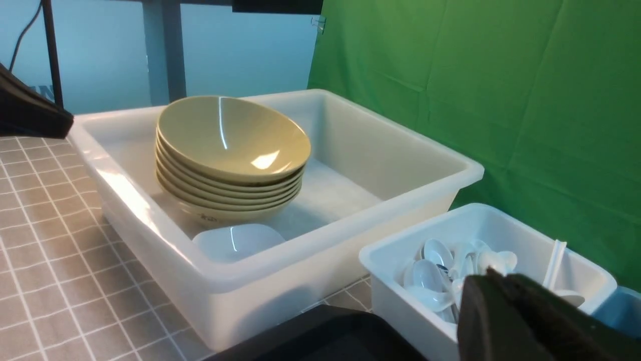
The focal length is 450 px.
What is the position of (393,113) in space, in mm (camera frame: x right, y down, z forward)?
(132, -130, 815)

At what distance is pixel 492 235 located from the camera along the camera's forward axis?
0.654m

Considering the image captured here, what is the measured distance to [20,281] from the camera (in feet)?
1.728

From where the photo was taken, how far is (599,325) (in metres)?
0.093

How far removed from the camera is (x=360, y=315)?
1.778 feet

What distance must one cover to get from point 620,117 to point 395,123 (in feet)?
1.132

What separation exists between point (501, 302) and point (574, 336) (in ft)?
0.052

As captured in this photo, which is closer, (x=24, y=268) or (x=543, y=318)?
(x=543, y=318)

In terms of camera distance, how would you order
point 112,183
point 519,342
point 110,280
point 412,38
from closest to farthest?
point 519,342 → point 112,183 → point 110,280 → point 412,38

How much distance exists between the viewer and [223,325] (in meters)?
0.450

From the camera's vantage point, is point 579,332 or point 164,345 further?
point 164,345

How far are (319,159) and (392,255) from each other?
37.9 cm

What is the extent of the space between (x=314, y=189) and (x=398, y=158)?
15.6 centimetres

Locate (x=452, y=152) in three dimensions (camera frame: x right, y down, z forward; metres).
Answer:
(0.203, -0.051, 0.696)

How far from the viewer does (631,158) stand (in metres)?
0.552

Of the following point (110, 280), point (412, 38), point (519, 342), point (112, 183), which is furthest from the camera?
point (412, 38)

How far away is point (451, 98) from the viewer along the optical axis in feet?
2.357

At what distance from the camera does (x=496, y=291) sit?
0.107 meters

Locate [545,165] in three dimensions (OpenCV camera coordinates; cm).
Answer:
(31.3, -2.9, 63.4)

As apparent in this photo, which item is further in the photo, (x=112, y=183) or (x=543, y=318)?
(x=112, y=183)

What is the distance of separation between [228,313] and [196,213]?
0.412 ft

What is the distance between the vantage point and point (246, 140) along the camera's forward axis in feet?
2.044

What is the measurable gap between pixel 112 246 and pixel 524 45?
0.609 metres
